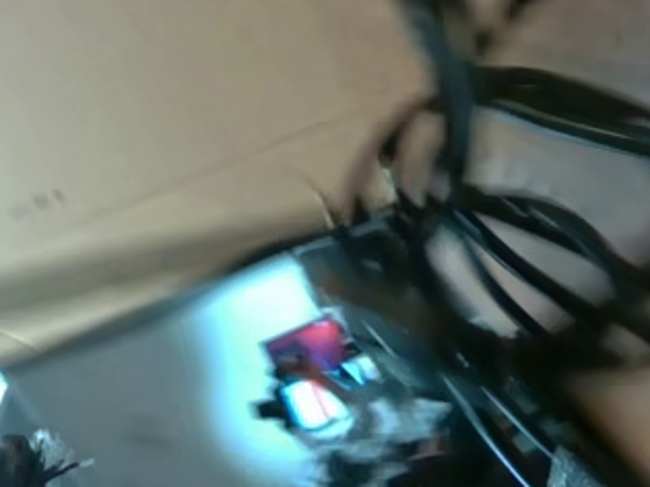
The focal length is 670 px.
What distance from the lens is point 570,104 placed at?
31.9 cm

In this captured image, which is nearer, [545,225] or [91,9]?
[545,225]

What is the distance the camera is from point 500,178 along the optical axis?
1.492ft

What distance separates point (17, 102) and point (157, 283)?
1.032ft

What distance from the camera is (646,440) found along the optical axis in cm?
40.2

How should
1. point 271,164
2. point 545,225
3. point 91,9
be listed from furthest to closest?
point 271,164, point 91,9, point 545,225

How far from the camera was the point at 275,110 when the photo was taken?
0.922 m

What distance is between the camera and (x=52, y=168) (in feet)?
2.954

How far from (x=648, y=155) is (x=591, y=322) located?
153 mm

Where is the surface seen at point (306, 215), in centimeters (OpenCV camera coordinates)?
(-2.8, -4.1, 98.0)

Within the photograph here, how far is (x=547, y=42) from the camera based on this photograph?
31.3 cm

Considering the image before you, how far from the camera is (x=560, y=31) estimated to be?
0.977 feet

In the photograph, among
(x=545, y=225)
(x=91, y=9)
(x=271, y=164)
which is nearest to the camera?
(x=545, y=225)

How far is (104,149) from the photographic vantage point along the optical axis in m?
0.902

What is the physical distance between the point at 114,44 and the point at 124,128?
0.111 metres

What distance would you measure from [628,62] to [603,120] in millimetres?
41

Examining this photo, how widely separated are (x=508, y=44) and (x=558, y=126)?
0.176 ft

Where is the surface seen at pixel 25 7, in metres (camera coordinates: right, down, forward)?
(-0.381, -0.301, 0.830)

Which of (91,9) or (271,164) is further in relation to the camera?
(271,164)

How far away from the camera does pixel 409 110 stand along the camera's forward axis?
61.6cm

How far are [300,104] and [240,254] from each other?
0.235 meters

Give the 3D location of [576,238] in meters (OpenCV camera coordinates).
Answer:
(0.138, -0.003, 0.372)

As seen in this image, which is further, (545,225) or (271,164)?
(271,164)
